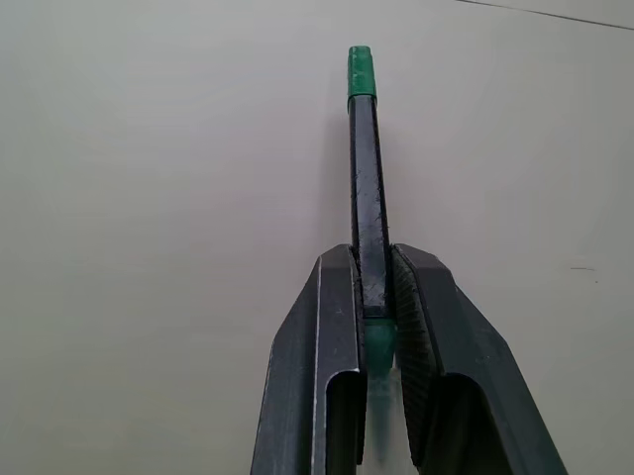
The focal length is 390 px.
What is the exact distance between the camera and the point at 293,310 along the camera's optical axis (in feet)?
0.230

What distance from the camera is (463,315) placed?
0.219 feet

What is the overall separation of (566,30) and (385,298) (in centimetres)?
18.9

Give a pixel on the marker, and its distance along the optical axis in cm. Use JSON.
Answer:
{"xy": [367, 178], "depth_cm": 10.4}

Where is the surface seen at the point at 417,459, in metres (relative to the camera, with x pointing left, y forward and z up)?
(-0.019, 0.069, -0.040)

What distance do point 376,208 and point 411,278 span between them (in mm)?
29

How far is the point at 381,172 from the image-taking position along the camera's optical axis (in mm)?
106

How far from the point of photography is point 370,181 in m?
0.104

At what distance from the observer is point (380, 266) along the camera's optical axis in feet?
0.302

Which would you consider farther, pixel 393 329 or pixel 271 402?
pixel 393 329

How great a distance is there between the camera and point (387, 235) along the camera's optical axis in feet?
0.316

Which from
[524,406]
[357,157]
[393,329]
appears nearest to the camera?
[524,406]

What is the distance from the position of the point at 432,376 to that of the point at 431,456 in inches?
0.71

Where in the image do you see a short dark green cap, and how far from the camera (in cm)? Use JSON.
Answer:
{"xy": [362, 72], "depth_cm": 12.6}

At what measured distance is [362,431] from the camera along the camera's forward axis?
0.217ft

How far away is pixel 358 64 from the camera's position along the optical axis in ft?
0.419

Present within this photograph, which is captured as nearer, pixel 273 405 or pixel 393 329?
pixel 273 405

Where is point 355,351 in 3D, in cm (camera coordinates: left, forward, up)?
(-0.7, 6.2, -1.8)
